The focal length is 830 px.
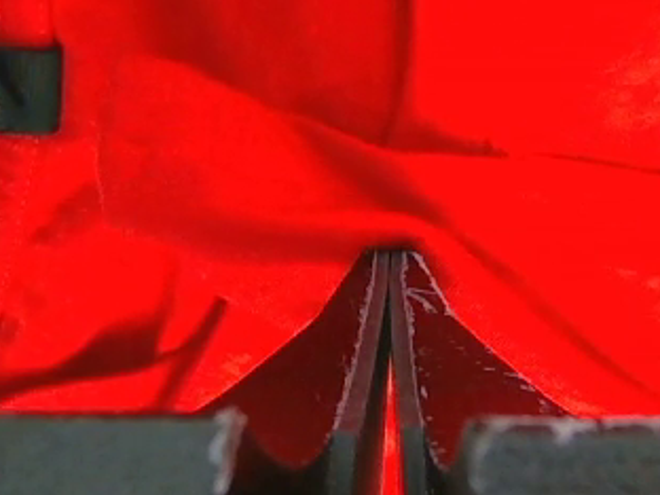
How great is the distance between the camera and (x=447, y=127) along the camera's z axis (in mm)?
149

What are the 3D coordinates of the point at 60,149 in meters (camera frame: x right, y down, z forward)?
(-0.053, -0.020, 0.165)

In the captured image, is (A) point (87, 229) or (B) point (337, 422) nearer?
(B) point (337, 422)

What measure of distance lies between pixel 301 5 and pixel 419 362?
74 mm

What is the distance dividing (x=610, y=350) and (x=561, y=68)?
59 millimetres

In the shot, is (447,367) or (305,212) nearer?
(447,367)

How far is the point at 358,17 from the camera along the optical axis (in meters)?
0.140

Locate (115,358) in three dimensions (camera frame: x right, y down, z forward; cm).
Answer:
(-4.6, 2.3, 18.6)

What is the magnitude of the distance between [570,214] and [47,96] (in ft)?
0.329

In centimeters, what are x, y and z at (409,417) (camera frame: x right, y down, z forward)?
(0.8, 1.6, 8.0)

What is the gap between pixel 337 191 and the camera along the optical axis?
15.2cm

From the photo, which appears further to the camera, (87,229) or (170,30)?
(87,229)

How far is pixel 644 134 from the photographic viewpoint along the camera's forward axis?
5.80 inches

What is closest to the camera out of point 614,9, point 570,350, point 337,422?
point 337,422

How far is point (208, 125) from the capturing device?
0.152 m

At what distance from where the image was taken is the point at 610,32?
0.451 ft

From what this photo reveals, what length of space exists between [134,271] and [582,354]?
93mm

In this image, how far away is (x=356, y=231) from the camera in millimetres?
151

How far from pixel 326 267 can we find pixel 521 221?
3.7 centimetres

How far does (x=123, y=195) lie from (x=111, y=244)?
0.64 inches

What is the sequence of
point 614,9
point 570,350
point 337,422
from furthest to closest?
point 570,350 > point 614,9 > point 337,422

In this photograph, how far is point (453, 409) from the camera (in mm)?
80

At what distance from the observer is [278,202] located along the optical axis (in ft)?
0.500
